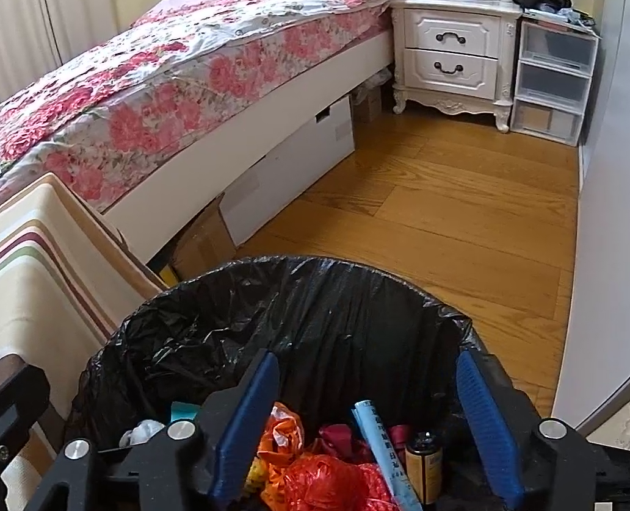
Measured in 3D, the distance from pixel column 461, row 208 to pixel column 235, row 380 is 103.0 cm.
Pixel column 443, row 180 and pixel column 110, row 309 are 114.0 cm apart.
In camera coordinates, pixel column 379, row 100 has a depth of 158.4 cm.
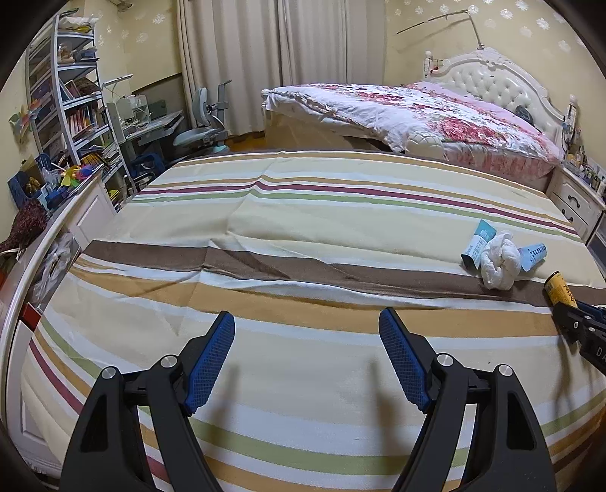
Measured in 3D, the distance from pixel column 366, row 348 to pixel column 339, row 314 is 2.9 cm.
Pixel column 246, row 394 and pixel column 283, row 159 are 31.9 cm apart.
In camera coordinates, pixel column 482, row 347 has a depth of 11.5 cm.
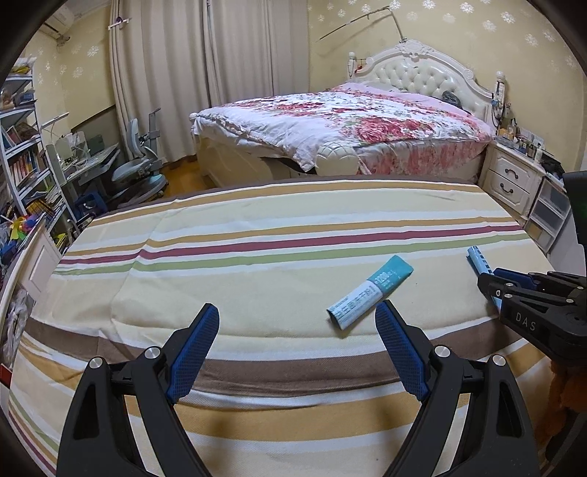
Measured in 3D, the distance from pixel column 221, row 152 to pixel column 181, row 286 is 121.3 cm.
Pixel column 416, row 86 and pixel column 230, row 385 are 254.6 cm apart.
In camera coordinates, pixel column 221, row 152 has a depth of 119.2 cm.
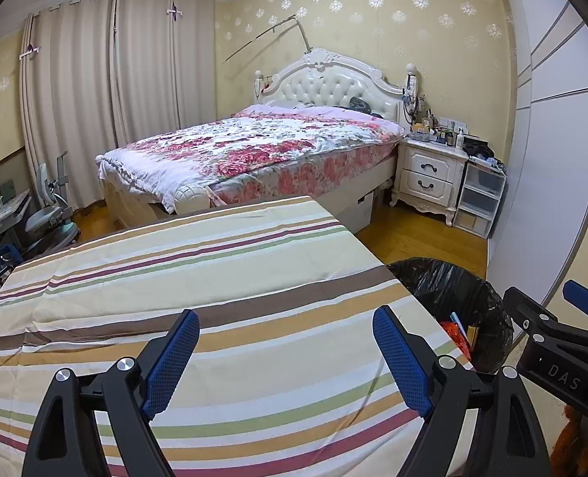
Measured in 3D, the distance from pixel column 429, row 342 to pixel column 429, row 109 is 215.4 cm.
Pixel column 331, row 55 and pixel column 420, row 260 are 233.3 cm apart.
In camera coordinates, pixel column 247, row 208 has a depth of 47.2 cm.
